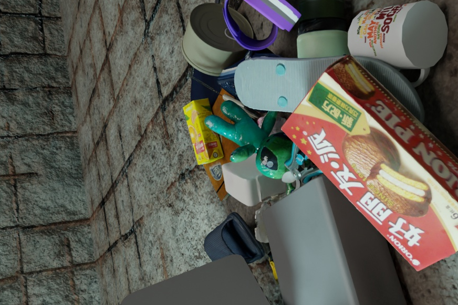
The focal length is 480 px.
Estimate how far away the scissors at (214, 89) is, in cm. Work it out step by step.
Opposite edges: (190, 86), (263, 113)
Real size parallel to the image plane: about 14.2 cm
Size in pixels = sqrt((263 - 190)^2 + (113 - 86)^2) = 78 px
Distance from the camera = focal length * real size / size in pixels = 480 * 14.2 / 78 = 87.4 cm
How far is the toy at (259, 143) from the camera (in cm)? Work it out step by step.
Opposite edges: (223, 96), (293, 190)
Real size parallel to the image plane: about 19.2 cm
Size in pixels = sqrt((293 - 223)^2 + (190 - 96)^2) = 117 px
Distance from the camera = focal length * real size / size in pixels = 480 * 19.2 / 117 = 78.8 cm
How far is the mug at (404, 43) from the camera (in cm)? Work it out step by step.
Opposite edges: (347, 43), (447, 43)
Real size parallel to the image plane: about 12.0 cm
Size in pixels = 447 - 347 = 100 px
Distance from the camera = focal length * real size / size in pixels = 480 * 12.0 / 100 = 57.6 cm
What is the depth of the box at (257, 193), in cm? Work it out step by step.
Opposite edges: (222, 166), (269, 241)
Real size parallel to the image plane: about 15.6 cm
Size in pixels = sqrt((269 - 222)^2 + (241 - 166)^2) = 89 px
Distance from the camera = focal length * real size / size in pixels = 480 * 15.6 / 89 = 84.1 cm
